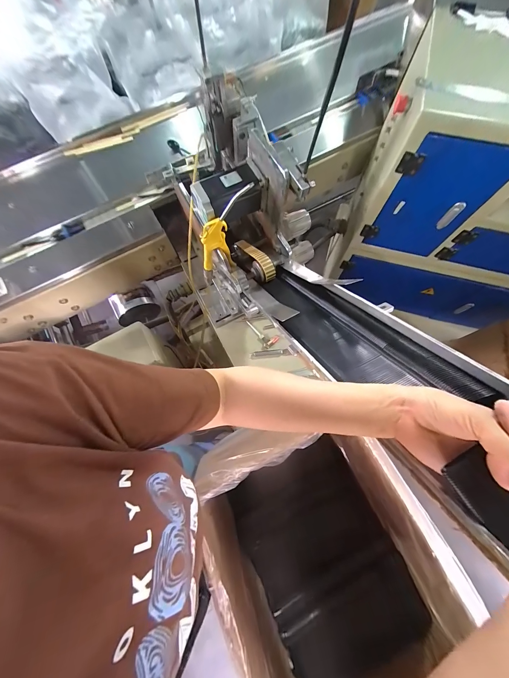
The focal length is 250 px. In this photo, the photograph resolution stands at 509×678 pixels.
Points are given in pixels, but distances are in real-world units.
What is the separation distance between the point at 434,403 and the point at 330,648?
0.719 meters

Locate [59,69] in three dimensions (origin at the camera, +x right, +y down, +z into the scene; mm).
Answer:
(-883, -1220, 1148)

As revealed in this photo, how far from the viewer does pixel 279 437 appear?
50.4cm

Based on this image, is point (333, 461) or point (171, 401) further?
point (333, 461)

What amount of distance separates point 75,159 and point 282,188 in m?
0.773

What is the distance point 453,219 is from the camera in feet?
2.282

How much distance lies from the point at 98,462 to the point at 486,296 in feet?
4.231

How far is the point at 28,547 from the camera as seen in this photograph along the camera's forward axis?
0.147 metres

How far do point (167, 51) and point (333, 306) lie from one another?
1.515 meters

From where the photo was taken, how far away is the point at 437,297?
42.04 inches

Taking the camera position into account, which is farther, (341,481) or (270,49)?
(270,49)

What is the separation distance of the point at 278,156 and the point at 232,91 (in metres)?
0.282

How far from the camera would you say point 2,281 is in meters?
0.663

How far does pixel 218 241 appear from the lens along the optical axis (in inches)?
23.19

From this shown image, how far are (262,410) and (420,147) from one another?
66.8cm

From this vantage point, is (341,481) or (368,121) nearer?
(341,481)

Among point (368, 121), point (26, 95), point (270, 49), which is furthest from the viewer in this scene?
point (270, 49)

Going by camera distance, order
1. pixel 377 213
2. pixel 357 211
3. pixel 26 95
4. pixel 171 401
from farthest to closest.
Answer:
1. pixel 26 95
2. pixel 357 211
3. pixel 377 213
4. pixel 171 401

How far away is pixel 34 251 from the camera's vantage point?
0.726 metres

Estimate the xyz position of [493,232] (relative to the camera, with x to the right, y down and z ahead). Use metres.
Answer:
(0.669, -0.297, 0.711)

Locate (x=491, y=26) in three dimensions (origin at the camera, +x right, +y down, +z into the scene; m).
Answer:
(0.538, -0.710, 0.576)

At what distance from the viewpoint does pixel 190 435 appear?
1007 millimetres

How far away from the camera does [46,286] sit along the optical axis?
70.9 cm
